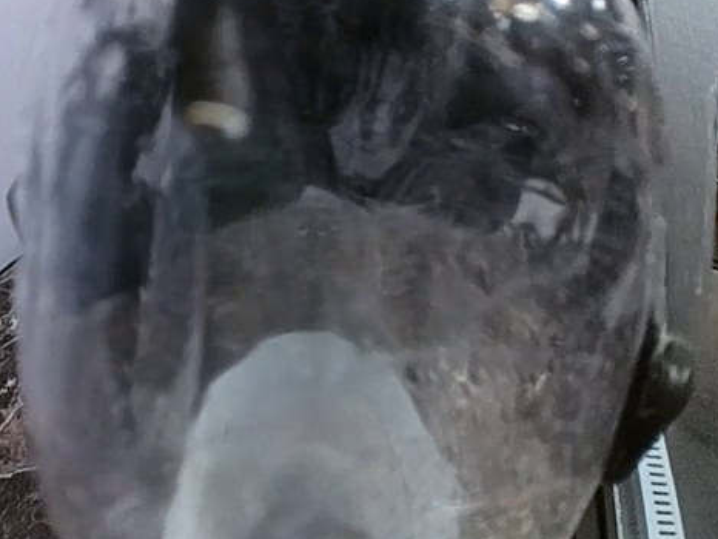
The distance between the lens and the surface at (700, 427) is 0.47m.
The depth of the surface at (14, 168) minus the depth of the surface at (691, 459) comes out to 0.20m.
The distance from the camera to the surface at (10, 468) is 0.37m.
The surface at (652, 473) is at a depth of 0.42m.
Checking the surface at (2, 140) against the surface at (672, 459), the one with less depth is the surface at (672, 459).
